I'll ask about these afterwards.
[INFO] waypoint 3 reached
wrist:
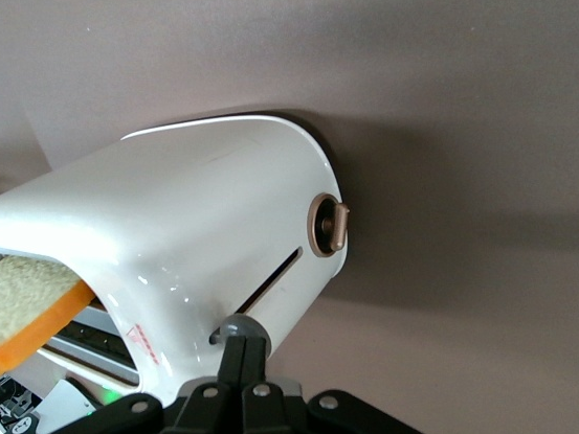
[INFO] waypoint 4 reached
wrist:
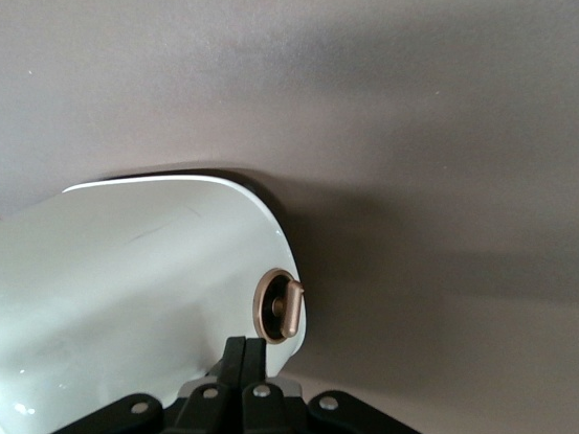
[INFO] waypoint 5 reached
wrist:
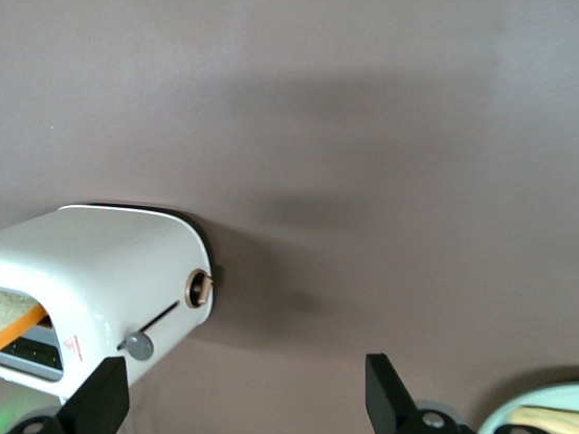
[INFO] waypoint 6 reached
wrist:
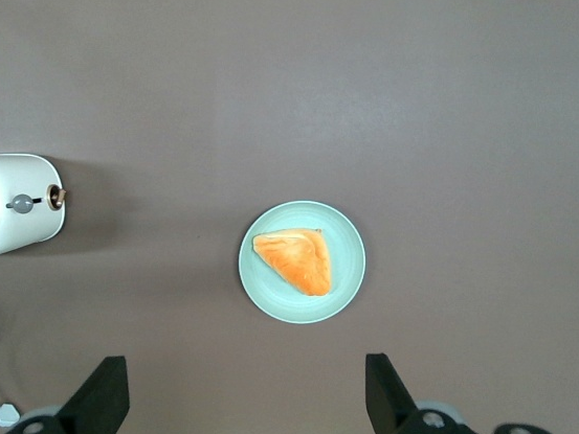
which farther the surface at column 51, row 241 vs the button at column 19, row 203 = The surface at column 51, row 241.
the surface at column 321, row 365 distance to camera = 0.685 meters.
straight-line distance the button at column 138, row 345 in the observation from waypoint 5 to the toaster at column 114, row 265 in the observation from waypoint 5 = 0.070 meters.
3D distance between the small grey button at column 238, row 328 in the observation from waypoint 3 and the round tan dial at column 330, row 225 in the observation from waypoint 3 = 0.104 meters.
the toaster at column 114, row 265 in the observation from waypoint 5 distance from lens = 0.330 meters.
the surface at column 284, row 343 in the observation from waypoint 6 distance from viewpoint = 0.676 meters.
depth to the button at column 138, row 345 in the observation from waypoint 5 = 0.308 meters.
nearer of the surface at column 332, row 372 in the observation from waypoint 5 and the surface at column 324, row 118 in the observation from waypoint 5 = The surface at column 324, row 118 in the observation from waypoint 5.
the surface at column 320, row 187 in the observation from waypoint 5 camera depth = 0.371 meters.
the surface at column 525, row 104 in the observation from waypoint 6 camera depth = 0.642 meters.
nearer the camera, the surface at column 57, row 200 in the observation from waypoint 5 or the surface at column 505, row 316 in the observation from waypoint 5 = The surface at column 505, row 316 in the observation from waypoint 5.
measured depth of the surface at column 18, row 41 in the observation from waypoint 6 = 0.588 meters.
